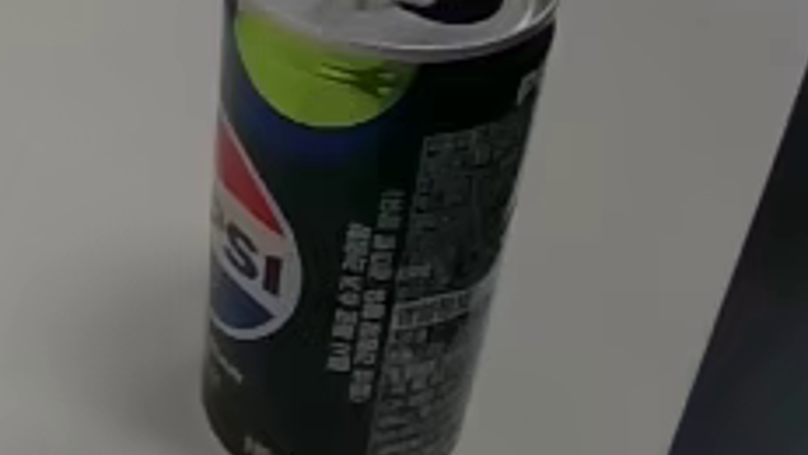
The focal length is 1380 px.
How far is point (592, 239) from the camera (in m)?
0.319
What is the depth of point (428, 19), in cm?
21.1
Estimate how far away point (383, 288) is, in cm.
22.4
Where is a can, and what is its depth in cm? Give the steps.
Pixel: (379, 187)
Opposite edges: (215, 182), (515, 200)
Apparent span = sqrt((515 - 215)**2 + (200 - 182)**2) = 301 px
Physical span ~ 4.9 cm
Depth = focal length * physical span / apparent span = 1380 * 4.9 / 301 = 22.5 cm
